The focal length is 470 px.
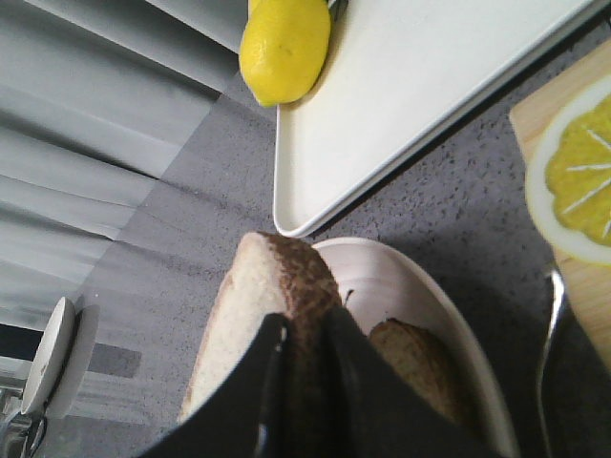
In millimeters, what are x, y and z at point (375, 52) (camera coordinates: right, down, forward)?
(47, -107, 305)

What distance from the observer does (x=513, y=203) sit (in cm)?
17.8

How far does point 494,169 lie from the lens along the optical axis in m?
0.192

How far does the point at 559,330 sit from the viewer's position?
13.9 cm

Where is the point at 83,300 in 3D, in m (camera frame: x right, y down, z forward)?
(-0.435, 0.163, 0.940)

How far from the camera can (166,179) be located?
2.306ft

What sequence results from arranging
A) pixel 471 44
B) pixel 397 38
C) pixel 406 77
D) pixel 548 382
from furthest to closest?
pixel 397 38 → pixel 406 77 → pixel 471 44 → pixel 548 382

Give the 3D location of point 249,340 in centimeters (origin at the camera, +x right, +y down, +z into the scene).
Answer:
(-1.6, 3.8, 14.6)

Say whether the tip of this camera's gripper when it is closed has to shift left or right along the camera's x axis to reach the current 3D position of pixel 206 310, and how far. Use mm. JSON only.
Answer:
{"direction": "left", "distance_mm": 83}

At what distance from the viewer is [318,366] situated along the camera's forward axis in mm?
101

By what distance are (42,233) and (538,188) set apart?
890 mm

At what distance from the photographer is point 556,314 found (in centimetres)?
13.7

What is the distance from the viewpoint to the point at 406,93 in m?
0.260

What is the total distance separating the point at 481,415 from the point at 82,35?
58.8 centimetres

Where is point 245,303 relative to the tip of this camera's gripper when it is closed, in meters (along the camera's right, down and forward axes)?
(-0.021, -0.004, 0.035)

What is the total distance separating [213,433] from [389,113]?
228 mm

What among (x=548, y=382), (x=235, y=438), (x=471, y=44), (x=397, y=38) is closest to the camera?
(x=235, y=438)

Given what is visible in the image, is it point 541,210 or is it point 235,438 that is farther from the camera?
point 541,210

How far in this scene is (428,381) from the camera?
15.5 centimetres

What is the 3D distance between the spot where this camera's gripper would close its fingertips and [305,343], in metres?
0.012

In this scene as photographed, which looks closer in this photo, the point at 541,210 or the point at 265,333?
the point at 265,333

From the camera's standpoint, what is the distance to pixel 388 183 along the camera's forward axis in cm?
24.7

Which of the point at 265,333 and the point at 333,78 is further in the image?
the point at 333,78

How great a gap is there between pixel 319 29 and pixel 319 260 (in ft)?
0.794

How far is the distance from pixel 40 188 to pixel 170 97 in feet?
0.951

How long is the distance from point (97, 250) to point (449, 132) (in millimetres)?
836

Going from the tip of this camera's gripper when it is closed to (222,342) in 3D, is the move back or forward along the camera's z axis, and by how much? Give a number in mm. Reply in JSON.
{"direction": "forward", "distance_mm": 48}
